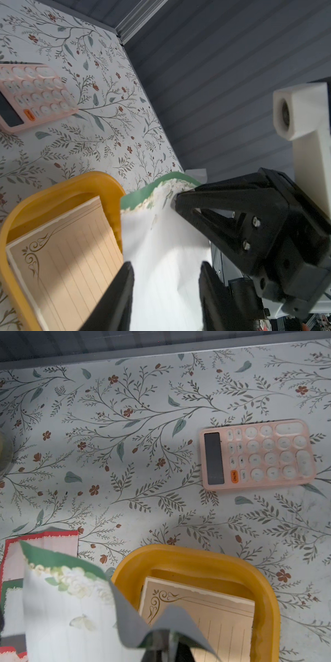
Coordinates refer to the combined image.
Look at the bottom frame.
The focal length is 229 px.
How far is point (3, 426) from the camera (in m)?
0.418
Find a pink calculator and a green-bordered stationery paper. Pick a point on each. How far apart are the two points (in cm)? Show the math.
Pink calculator: pixel (259, 453), depth ≈ 30.4 cm
Green-bordered stationery paper: pixel (73, 645), depth ≈ 11.7 cm
Gap across the image ≈ 22.3 cm
Depth gap = 30.4 − 11.7 = 18.7 cm
Distance = √(gap across the image² + depth gap²) = √(22.3² + 18.7²) = 29.1 cm
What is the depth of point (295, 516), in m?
0.288
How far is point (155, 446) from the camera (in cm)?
35.0
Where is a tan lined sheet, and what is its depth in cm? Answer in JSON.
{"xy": [221, 626], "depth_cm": 25.6}
